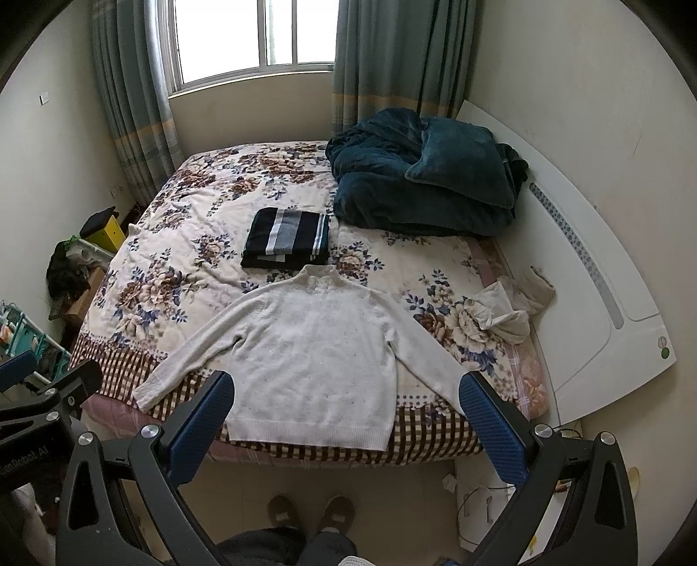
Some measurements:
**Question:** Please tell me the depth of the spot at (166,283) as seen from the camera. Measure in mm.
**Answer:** 612

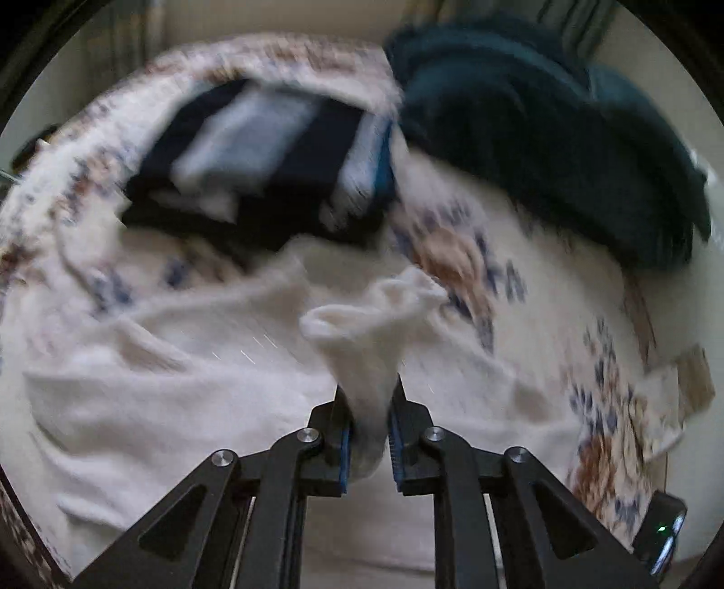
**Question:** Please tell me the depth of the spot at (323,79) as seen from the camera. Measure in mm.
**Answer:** 480

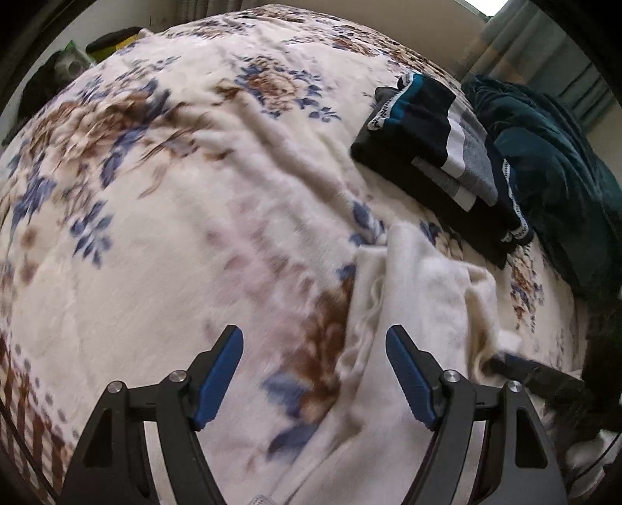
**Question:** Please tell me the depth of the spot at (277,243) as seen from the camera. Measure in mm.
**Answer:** 210

